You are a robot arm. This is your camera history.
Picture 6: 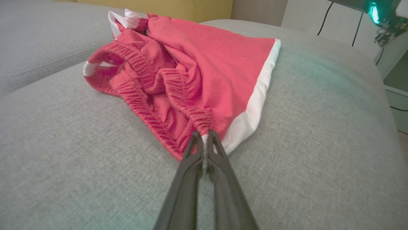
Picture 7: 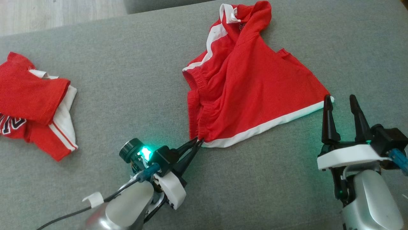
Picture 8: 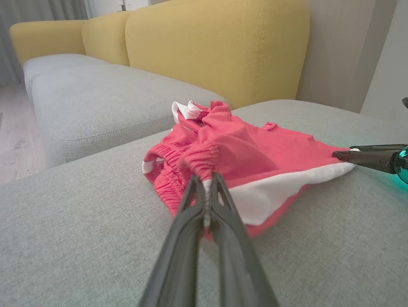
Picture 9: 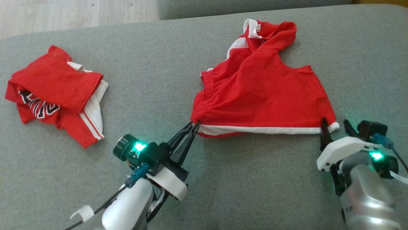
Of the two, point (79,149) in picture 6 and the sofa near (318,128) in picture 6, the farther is the sofa near (318,128) in picture 6.
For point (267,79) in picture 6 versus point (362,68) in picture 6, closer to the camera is point (267,79) in picture 6.
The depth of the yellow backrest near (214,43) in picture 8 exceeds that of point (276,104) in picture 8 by 8.7 in.
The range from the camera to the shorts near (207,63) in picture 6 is 5.4 in.
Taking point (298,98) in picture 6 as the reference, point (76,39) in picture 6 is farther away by 8.8 in.
